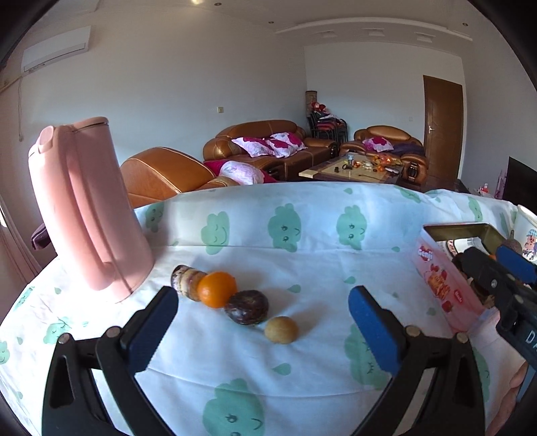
[request] Distance of the dark purple fruit seen at (246,307) relative to the tablecloth seen at (319,268)? [cm] Reply in plain English.
[reply] As the crow flies, the tablecloth seen at (319,268) to the dark purple fruit seen at (246,307) is 10.3 cm.
[request] How wide is the dark purple fruit seen at (246,307), for grasping purposes? [cm] Reply in plain English.
[reply] To grasp the dark purple fruit seen at (246,307), the gripper must open about 3.9 cm.
[request] Who's farther from the camera here, the mottled fruit seen at (184,280) or the small tan fruit seen at (281,330)? Reply in plain English.
[reply] Comparing the mottled fruit seen at (184,280) with the small tan fruit seen at (281,330), the object at greater depth is the mottled fruit.
